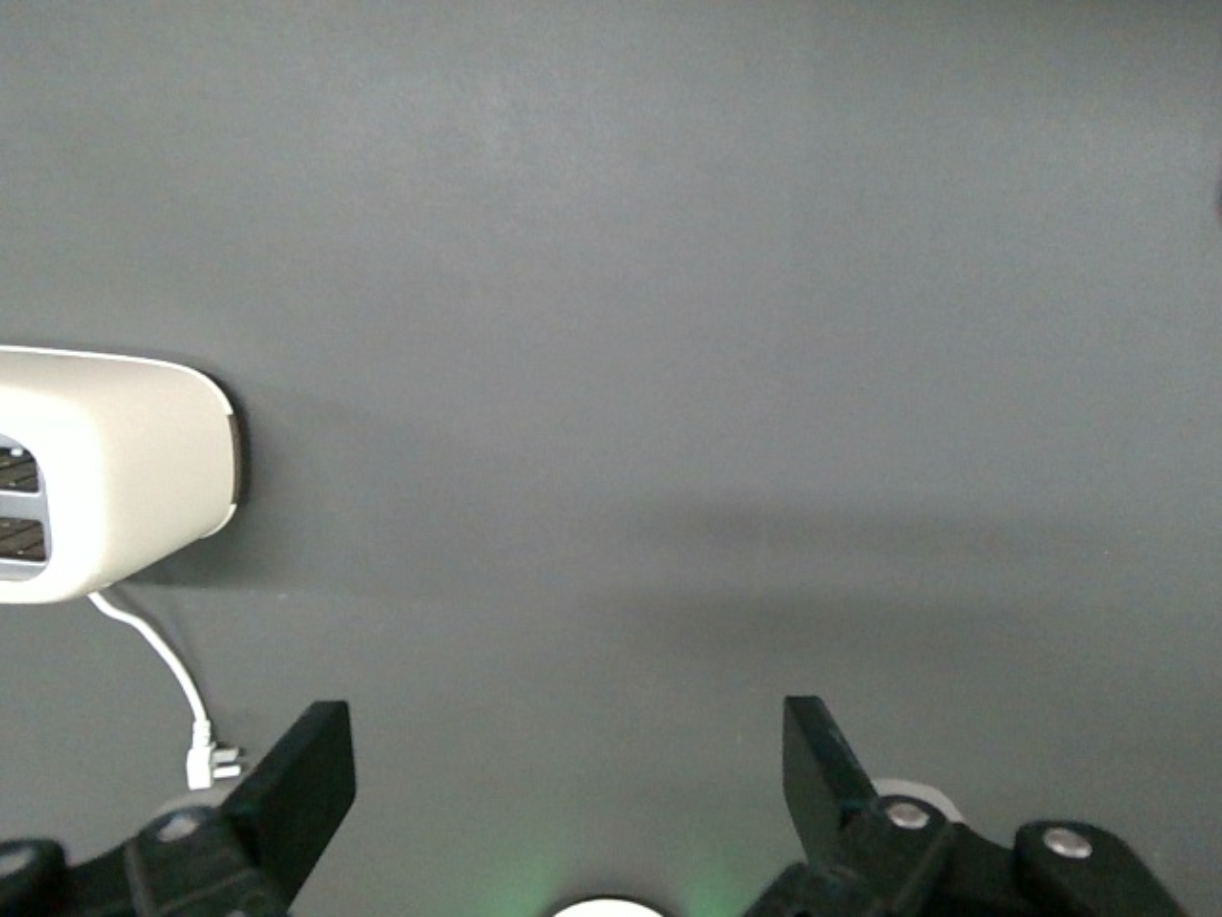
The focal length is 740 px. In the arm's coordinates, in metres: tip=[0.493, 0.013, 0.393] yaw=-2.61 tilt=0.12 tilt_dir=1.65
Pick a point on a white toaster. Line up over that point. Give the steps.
White toaster: at (115, 478)
Where the gripper would land: (631, 444)
Gap right in the picture: about -0.291 m
Gap up in the picture: about 0.009 m, ignoring height (the point only appears below the landing spot because of the viewpoint)
Picture right, in the arm's axes = (cos(yaw), sin(yaw)) = (cos(-2.61), sin(-2.61)) = (-0.862, -0.507)
Picture up, in the arm's axes = (-sin(yaw), cos(yaw)) = (0.507, -0.862)
Move = gap right * picture right + gap up * picture up = -0.291 * (-0.862, -0.507) + 0.009 * (0.507, -0.862) = (0.255, 0.140) m
Target = tip + move = (0.493, 0.013) + (0.255, 0.140) = (0.748, 0.153) m
Length of the move = sqrt(0.255^2 + 0.140^2) = 0.291 m
Lined up before the move (within 0.02 m)? 0.291 >= 0.02, so no
